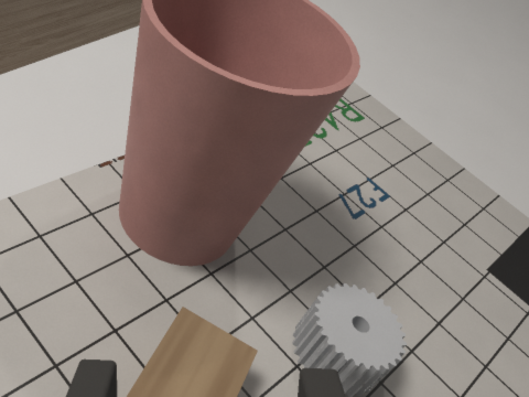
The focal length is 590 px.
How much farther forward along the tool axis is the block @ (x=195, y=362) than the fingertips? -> 8.1 cm
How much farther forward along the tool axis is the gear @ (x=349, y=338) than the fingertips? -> 10.3 cm
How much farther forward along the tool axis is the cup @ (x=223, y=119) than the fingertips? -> 8.9 cm
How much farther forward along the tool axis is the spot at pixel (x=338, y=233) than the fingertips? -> 18.3 cm
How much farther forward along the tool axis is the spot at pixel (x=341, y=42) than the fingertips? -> 12.8 cm
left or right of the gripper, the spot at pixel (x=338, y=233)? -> right
